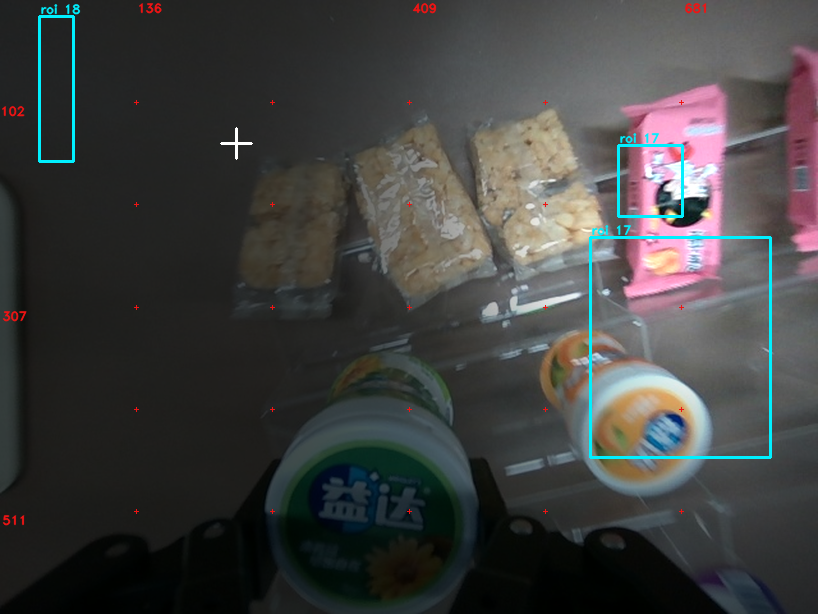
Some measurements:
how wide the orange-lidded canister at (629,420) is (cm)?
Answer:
5.2
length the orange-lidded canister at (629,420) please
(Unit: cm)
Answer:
9.3
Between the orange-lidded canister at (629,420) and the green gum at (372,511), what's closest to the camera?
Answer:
green gum
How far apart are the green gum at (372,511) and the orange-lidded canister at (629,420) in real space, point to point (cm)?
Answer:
13.2
